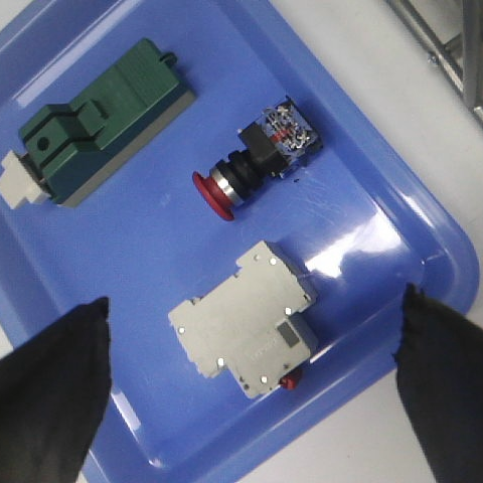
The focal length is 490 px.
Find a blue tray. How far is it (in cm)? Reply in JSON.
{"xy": [144, 244], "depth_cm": 33.4}
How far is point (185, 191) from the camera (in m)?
0.329
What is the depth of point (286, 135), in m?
0.285
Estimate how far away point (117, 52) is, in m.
0.352
